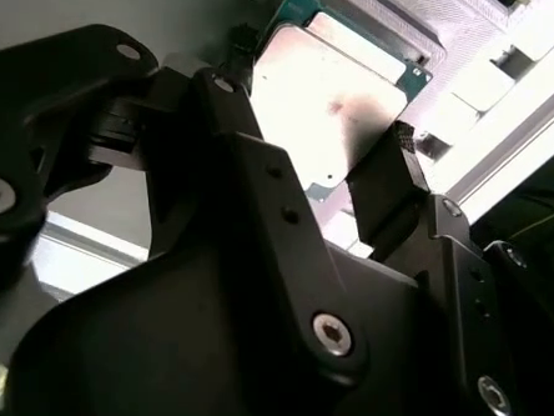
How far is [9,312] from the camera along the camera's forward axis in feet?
0.210

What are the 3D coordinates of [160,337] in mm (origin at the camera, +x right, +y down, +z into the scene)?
(-15, 17, 65)

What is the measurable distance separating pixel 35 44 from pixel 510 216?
137.1 cm

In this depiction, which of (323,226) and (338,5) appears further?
(323,226)

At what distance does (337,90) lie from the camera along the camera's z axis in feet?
0.479

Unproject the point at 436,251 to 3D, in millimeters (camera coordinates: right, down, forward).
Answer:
(35, 9, 108)

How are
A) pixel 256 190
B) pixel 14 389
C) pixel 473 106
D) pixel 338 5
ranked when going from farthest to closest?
1. pixel 473 106
2. pixel 338 5
3. pixel 256 190
4. pixel 14 389

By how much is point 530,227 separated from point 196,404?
143.9 centimetres

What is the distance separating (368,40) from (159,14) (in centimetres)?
6.3

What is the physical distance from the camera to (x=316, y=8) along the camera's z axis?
13.7 cm

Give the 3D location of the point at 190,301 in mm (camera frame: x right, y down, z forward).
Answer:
(-13, 14, 72)

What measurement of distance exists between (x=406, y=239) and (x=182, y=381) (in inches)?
3.35

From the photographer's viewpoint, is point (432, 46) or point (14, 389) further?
point (432, 46)

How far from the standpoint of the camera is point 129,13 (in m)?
0.147

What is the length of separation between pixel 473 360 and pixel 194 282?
0.155 feet

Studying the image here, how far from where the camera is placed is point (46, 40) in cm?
9.5

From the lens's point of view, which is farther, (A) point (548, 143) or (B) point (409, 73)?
(A) point (548, 143)

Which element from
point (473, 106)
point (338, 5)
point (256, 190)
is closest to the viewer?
point (256, 190)

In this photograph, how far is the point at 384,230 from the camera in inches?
5.68

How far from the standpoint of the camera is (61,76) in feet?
0.293

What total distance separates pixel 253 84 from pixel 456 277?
78 millimetres

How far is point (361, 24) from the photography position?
0.473 feet

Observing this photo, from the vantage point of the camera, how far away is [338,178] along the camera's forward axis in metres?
0.167
